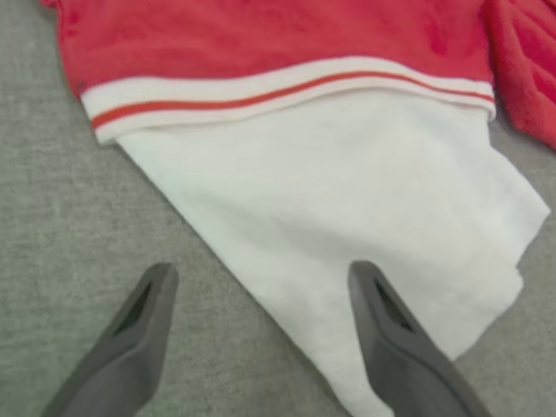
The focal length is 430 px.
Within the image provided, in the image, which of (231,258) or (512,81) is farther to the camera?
(512,81)

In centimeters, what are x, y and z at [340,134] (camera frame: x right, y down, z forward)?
(2.0, -2.4, 14.2)

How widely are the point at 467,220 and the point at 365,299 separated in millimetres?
75

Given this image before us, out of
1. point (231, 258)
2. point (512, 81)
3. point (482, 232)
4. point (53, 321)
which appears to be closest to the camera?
point (53, 321)

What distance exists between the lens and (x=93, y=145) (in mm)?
124

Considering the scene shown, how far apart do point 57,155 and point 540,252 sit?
6.94 inches

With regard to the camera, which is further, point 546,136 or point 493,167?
point 546,136

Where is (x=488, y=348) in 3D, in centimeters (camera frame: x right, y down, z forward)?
(6.8, 4.6, 14.6)

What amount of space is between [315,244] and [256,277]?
0.76 inches

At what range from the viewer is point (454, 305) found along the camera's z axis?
13.6 centimetres

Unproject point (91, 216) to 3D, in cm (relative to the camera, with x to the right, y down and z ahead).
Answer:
(-5.0, 0.2, 11.4)

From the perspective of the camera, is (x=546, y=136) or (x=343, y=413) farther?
(x=546, y=136)

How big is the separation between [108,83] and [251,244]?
61 mm

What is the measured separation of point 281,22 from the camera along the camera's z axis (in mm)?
155

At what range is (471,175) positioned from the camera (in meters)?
0.160

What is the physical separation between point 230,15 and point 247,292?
94 mm

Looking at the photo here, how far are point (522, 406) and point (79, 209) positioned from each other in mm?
149

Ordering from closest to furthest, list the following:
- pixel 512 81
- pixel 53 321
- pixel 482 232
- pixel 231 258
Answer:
1. pixel 53 321
2. pixel 231 258
3. pixel 482 232
4. pixel 512 81

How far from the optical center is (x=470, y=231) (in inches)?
5.69

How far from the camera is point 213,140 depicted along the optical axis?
0.416 ft

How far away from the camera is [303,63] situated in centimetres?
14.6

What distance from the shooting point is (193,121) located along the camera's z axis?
0.126 meters

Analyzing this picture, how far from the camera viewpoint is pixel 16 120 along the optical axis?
0.392 feet
